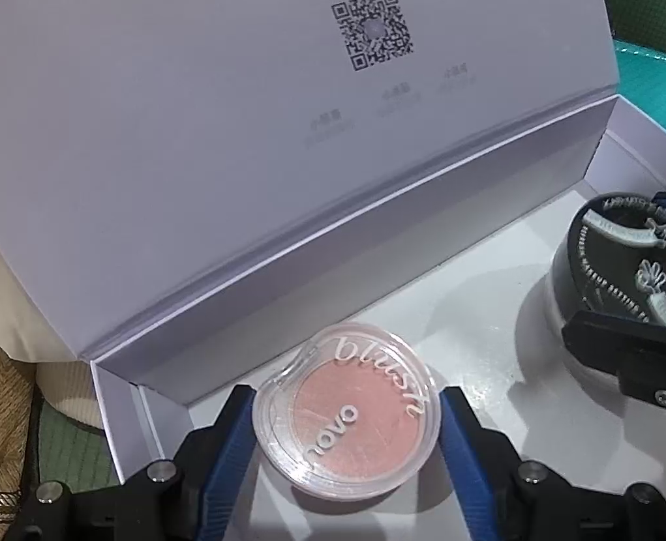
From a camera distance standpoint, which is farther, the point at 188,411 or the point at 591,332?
the point at 188,411

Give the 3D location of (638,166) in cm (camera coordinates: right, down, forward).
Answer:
(13.3, -4.7, 13.4)

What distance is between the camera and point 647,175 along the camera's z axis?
131 mm

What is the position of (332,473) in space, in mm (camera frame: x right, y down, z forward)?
(-1, 55, 99)

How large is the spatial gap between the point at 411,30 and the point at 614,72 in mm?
103

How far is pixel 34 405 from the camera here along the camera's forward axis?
0.146 metres

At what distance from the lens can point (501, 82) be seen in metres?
0.107

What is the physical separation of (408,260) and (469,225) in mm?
29

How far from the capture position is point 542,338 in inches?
5.35

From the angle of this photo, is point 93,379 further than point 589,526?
Yes

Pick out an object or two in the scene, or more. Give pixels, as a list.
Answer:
- round clear-cased pink blush compact (347, 422)

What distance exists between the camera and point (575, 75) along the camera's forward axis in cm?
11.6

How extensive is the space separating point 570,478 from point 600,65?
0.519ft

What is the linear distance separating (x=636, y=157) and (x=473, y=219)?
0.086 meters

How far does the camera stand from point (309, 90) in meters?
0.090

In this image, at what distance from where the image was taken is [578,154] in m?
0.147

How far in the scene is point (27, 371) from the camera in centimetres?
14.2

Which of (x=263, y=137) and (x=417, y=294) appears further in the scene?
(x=417, y=294)
